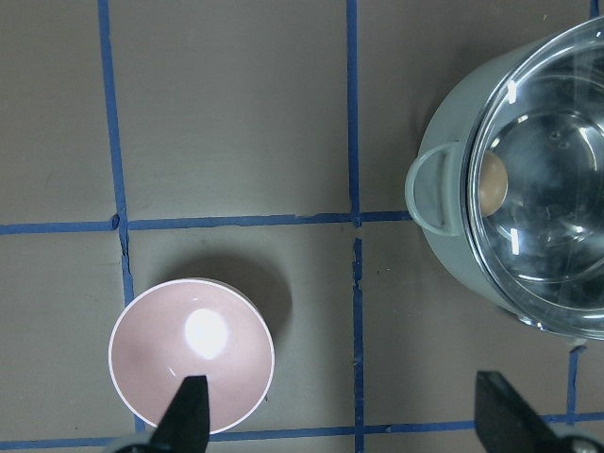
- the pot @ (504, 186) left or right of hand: right
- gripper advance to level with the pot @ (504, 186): 23.4 centimetres
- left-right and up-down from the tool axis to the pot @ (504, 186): right by 16.1 centimetres, up by 6.8 centimetres
